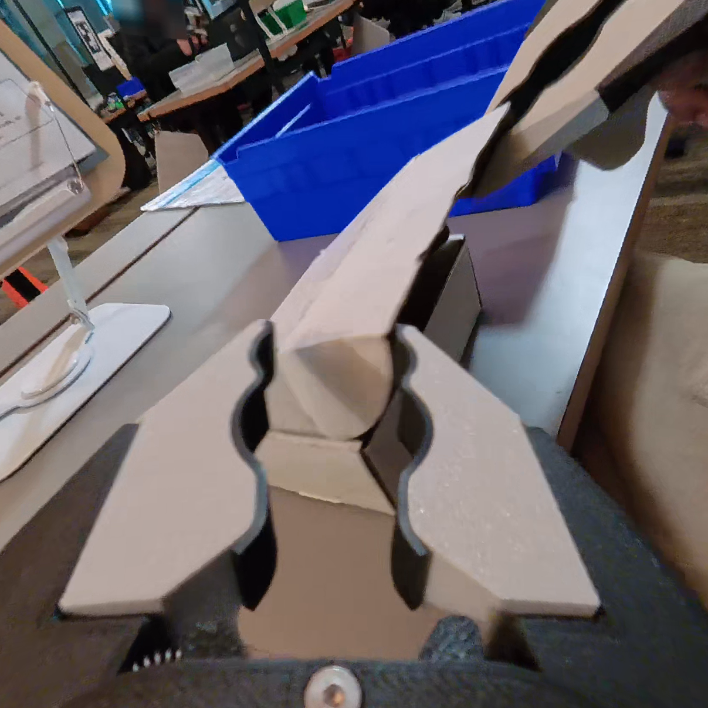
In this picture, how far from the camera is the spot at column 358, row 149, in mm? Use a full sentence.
The camera is separated from the spot at column 358, row 149 by 391 millimeters.
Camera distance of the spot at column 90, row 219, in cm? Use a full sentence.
The distance from the camera to the spot at column 90, row 219 is 424.0 centimeters.
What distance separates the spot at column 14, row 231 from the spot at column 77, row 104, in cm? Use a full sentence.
Measured point to point, the spot at column 14, row 231 and the spot at column 77, row 104 are 14.5 centimeters apart.
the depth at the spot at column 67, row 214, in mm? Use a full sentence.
The range from the camera to the spot at column 67, row 214 is 384 millimeters.
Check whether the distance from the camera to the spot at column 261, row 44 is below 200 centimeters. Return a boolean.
True
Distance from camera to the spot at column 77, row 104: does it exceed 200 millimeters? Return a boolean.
True
